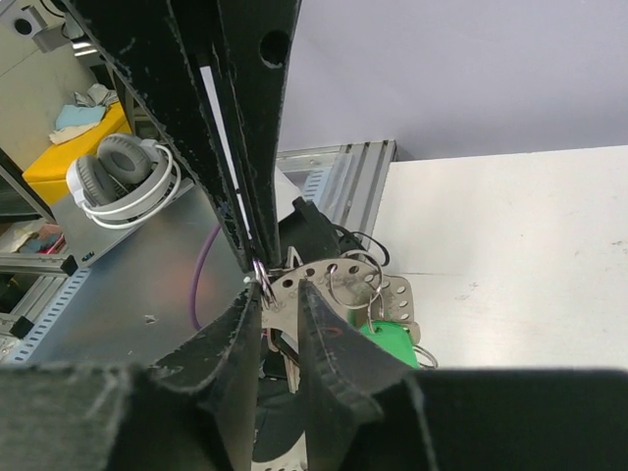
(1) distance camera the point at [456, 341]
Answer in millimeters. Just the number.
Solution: 416
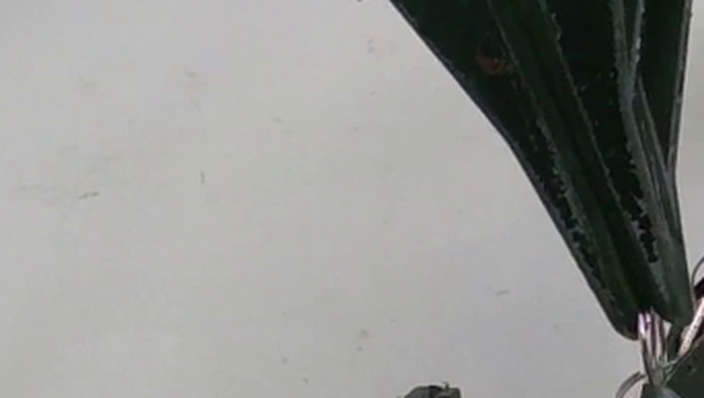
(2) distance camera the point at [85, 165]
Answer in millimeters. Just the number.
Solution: 572
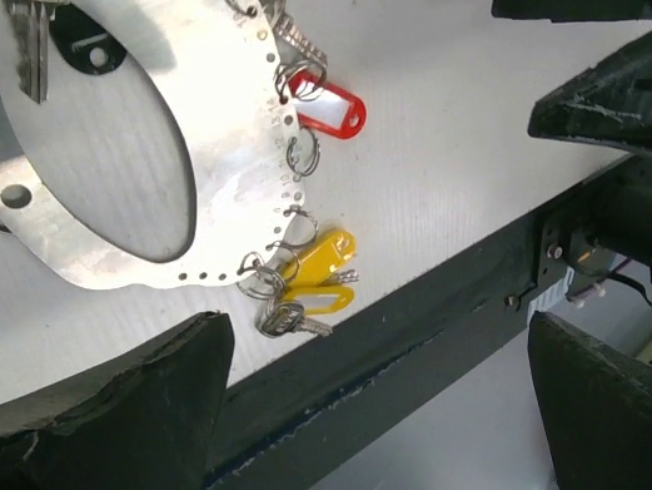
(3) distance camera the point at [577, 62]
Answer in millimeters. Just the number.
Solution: 366
